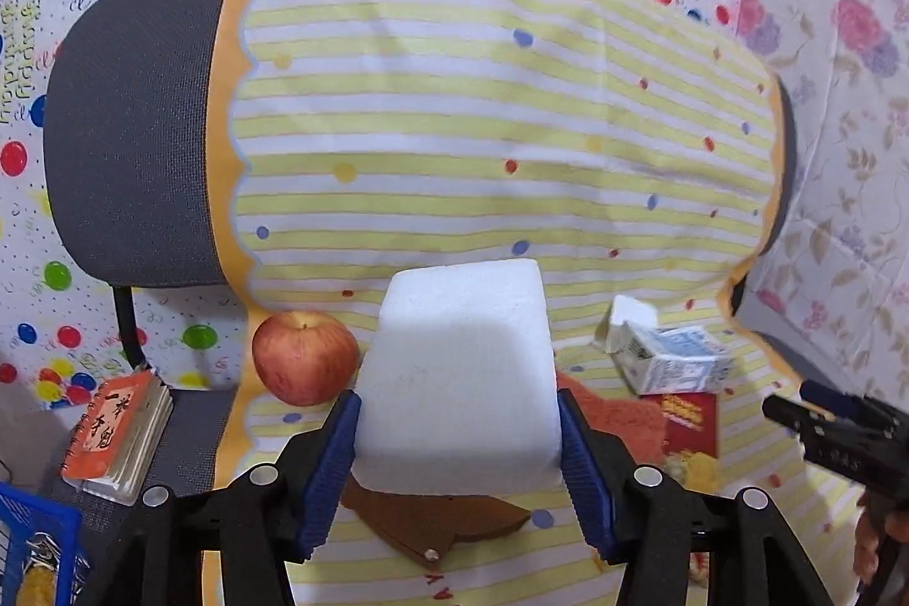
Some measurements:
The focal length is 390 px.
the small book near [145, 402] camera depth	8.5 inches.
distance camera to the apple	10.1 inches.
3D distance between the small book near [145, 402] and the apple near [303, 354]	5.4 inches.
